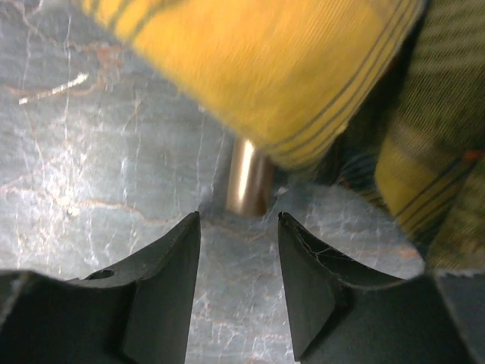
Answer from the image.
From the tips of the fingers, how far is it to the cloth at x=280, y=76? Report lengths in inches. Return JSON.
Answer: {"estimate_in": 4.0}
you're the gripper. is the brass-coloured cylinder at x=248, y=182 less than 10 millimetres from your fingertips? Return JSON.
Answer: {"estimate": false}
